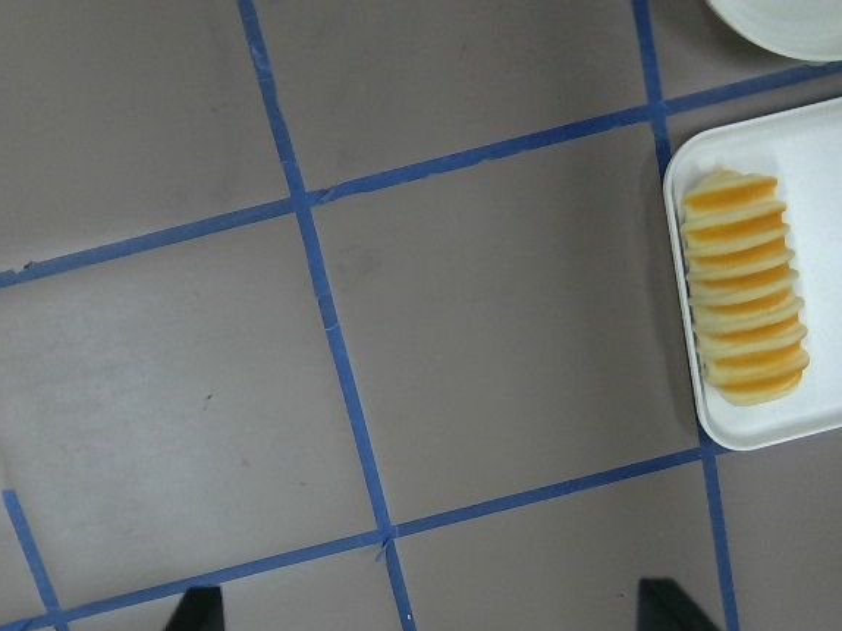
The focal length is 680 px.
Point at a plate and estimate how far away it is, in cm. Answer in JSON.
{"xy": [794, 146], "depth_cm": 44.5}
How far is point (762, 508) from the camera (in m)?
0.50
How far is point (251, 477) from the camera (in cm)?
47.5
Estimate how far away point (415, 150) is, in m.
0.44
